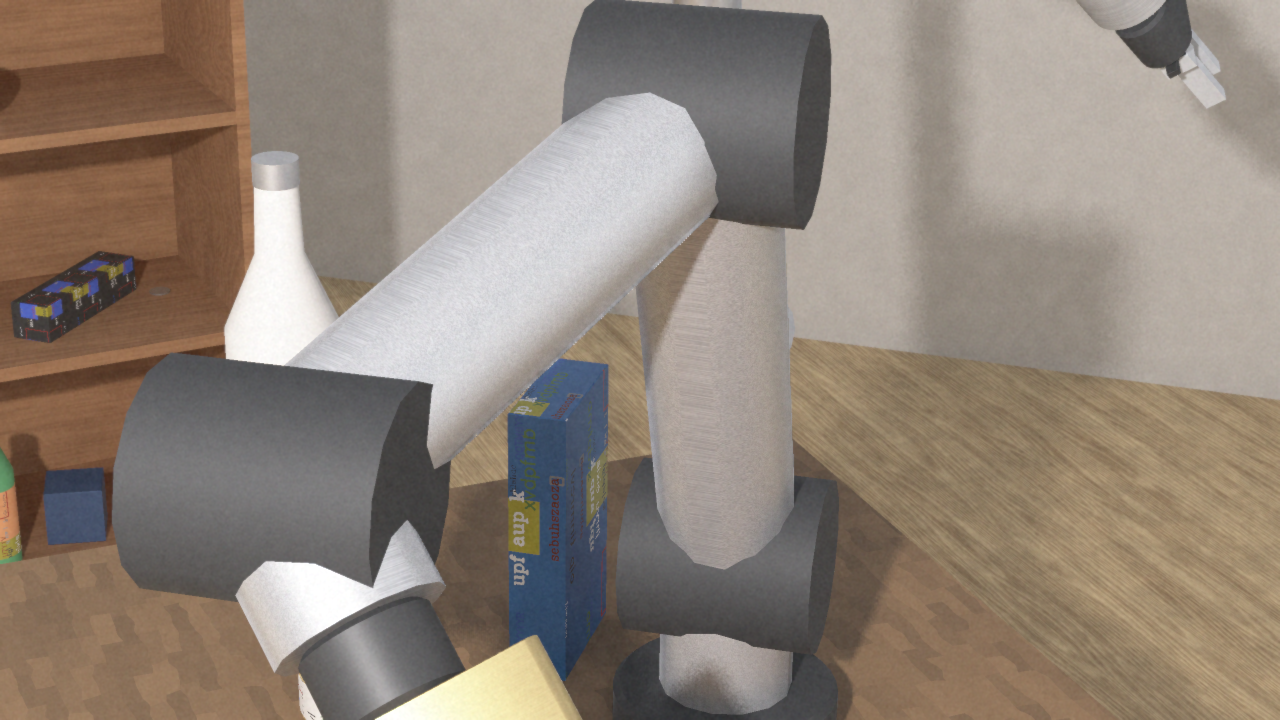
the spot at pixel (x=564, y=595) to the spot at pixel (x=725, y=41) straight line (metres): 0.5
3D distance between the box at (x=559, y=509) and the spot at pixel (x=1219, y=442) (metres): 2.3
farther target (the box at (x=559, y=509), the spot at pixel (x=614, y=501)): spot at pixel (x=614, y=501)
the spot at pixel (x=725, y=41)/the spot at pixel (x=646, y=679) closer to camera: spot at pixel (x=725, y=41)
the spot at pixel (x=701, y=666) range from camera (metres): 1.3
